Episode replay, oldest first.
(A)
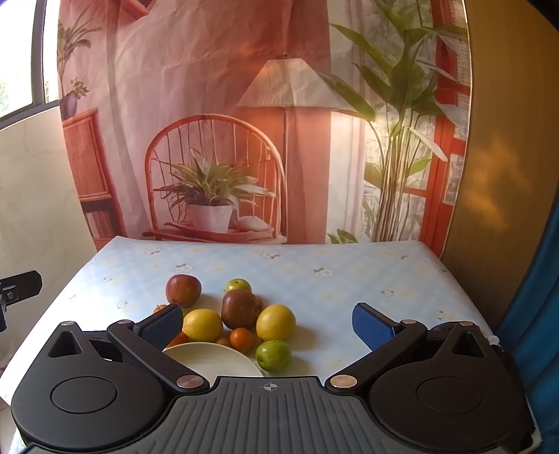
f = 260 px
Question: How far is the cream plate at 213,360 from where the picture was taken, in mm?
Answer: 351 mm.

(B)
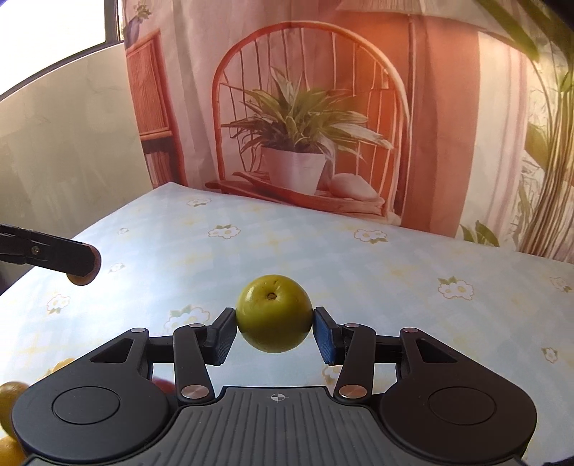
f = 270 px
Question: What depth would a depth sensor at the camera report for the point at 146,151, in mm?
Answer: 710 mm.

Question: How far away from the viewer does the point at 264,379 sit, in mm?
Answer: 189 mm.

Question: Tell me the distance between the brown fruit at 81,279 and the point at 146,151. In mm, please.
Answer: 715 mm.

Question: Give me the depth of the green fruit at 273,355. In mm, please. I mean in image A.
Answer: 328 mm.

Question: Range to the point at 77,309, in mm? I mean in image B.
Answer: 259 mm.

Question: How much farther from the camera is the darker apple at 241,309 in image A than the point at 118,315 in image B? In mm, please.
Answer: 137 mm.

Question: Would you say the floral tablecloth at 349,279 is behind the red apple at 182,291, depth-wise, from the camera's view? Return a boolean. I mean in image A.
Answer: True

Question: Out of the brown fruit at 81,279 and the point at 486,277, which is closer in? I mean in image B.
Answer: The brown fruit at 81,279.

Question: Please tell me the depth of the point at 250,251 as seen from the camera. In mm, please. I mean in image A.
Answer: 620 mm.

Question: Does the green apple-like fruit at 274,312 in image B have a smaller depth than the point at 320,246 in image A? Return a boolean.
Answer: True

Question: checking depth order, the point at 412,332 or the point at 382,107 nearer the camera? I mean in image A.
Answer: The point at 412,332.

